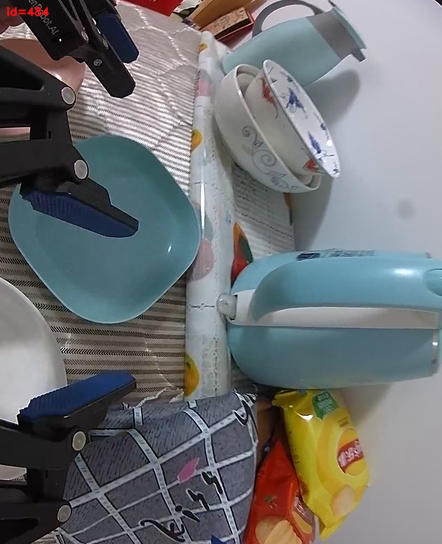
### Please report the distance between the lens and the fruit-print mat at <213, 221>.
~9.7 inches.

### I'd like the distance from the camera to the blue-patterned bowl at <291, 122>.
~9.1 inches.

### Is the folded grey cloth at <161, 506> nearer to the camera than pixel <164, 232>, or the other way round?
The folded grey cloth at <161, 506>.

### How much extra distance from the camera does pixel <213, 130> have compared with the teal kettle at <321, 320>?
~4.2 inches.

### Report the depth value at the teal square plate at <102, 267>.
~7.5 inches.

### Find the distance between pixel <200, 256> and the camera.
~9.2 inches.

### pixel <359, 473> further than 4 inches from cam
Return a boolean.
True

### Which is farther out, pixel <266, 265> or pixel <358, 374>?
Pixel <266, 265>.

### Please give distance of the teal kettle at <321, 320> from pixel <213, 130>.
~9.7 inches.

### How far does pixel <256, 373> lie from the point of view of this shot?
~9.6 inches.

